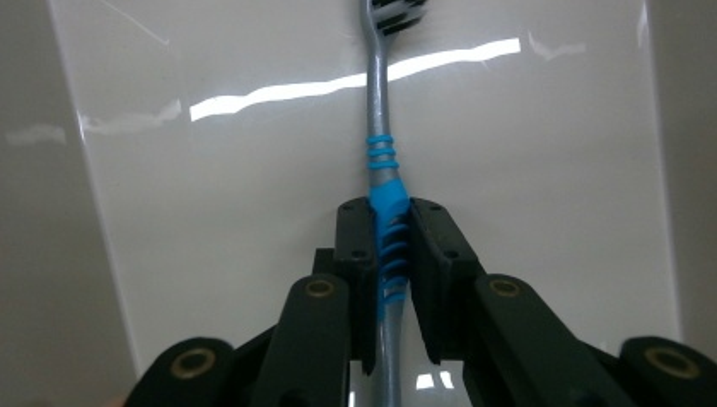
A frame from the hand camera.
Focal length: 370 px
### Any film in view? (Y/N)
N

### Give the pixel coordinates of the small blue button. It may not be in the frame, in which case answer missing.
missing

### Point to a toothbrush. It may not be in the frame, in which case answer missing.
x=379, y=144

